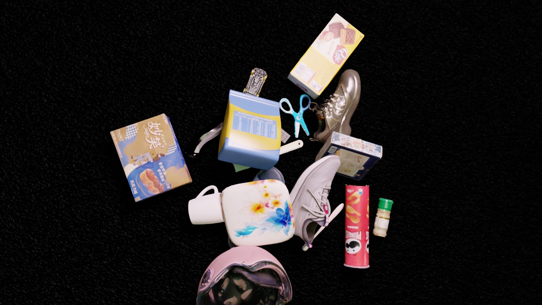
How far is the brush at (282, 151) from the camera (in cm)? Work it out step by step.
Opposite edges: (234, 168), (303, 142)
True size parallel to the image plane ≈ 21.5 cm
Size in pixels = √((303 - 234)² + (168 - 142)²) = 74 px
Focal length ≈ 390 px
Depth = focal length · true size / size in pixels = 390 · 21.5 / 74 = 113.3 cm
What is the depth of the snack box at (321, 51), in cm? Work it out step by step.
Opposite edges: (350, 23), (299, 88)
True size parallel to the image plane ≈ 24.3 cm
Size in pixels = √((350 - 299)² + (88 - 23)²) = 83 px
Depth = focal length · true size / size in pixels = 390 · 24.3 / 83 = 114.2 cm
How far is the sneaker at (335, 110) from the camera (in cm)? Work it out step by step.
Opposite edges: (342, 73), (325, 142)
True size parallel to the image plane ≈ 20.4 cm
Size in pixels = √((342 - 325)² + (142 - 73)²) = 71 px
Depth = focal length · true size / size in pixels = 390 · 20.4 / 71 = 112.1 cm
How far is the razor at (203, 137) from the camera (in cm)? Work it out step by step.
Opposite edges: (188, 155), (223, 123)
True size parallel to the image plane ≈ 13.5 cm
Size in pixels = √((223 - 188)² + (155 - 123)²) = 47 px
Depth = focal length · true size / size in pixels = 390 · 13.5 / 47 = 112.0 cm
